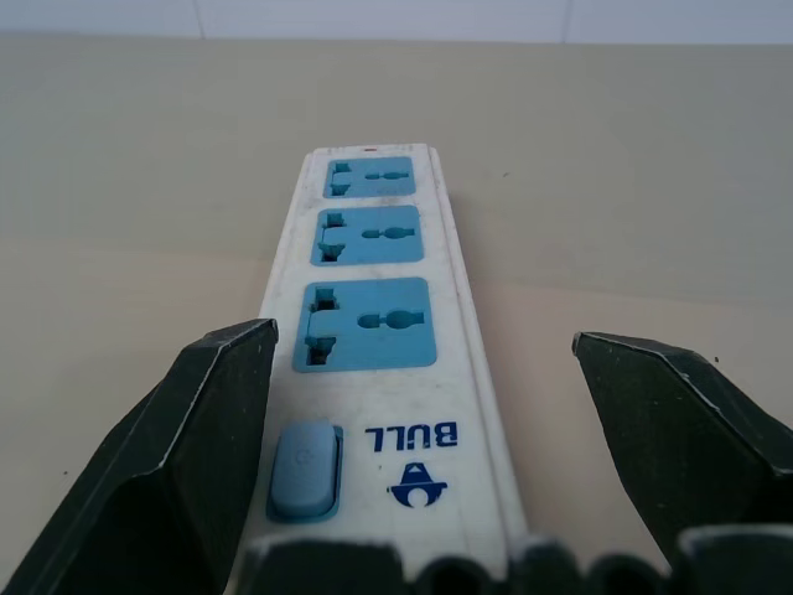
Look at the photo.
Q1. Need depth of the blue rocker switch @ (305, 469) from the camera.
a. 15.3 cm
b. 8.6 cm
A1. b

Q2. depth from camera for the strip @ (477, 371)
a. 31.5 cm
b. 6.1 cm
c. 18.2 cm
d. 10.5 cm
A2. d

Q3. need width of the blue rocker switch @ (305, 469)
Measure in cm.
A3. 1.2 cm

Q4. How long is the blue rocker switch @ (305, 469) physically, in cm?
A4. 1.8 cm

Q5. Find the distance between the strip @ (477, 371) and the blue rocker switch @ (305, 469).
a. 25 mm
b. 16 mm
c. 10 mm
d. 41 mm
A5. d

